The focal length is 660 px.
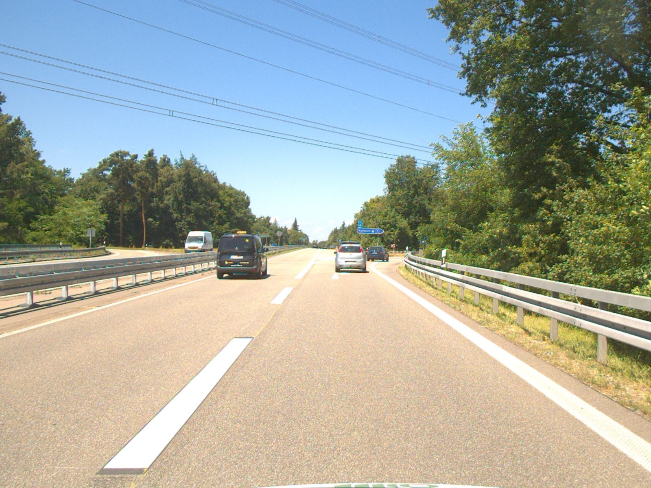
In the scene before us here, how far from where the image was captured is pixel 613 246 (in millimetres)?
11008

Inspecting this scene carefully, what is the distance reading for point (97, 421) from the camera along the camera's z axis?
5.73 meters

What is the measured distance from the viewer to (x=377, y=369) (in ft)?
26.2

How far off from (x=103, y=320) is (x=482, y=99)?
16508 millimetres

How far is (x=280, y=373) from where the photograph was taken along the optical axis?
781cm

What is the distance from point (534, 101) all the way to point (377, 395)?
61.8 ft

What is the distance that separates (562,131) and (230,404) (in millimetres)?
16336

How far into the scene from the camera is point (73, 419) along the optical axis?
5818mm

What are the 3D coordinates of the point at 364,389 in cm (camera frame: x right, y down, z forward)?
(41, 147, 693)

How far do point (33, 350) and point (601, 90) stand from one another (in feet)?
74.6

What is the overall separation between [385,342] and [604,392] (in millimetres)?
4054

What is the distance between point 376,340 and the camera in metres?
10.4

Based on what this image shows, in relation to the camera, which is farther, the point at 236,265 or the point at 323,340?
the point at 236,265

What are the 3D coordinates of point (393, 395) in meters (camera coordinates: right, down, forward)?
(0.69, 1.46, 6.64)

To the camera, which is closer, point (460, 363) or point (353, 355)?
point (460, 363)

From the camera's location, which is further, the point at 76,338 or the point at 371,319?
the point at 371,319

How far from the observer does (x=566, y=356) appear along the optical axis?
910 cm

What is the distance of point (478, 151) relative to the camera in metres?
33.1

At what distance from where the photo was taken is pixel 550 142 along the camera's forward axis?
21.0m

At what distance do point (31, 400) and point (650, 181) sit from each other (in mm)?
8617

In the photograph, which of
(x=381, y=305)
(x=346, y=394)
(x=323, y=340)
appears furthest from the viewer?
(x=381, y=305)

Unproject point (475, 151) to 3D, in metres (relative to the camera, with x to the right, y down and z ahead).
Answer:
(7.58, -4.49, 32.93)

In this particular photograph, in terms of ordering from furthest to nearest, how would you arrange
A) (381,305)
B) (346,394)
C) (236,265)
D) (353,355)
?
(236,265) → (381,305) → (353,355) → (346,394)
